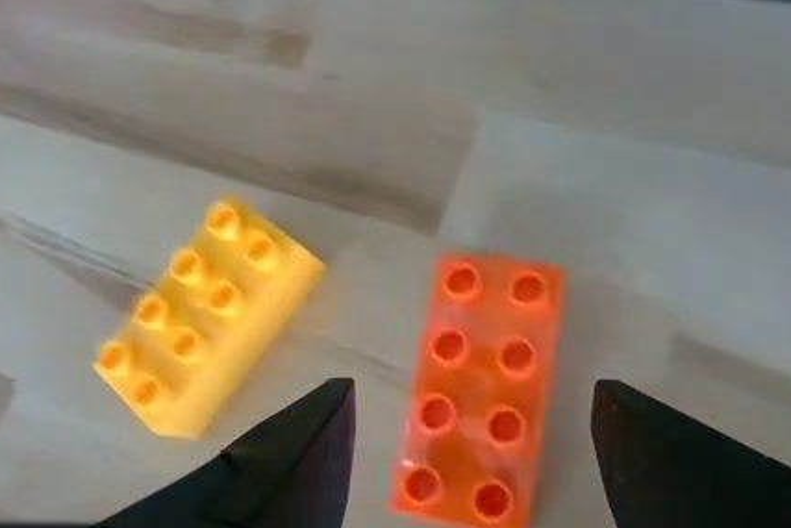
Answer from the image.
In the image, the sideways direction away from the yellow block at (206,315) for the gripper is right.
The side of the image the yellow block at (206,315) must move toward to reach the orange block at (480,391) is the right.
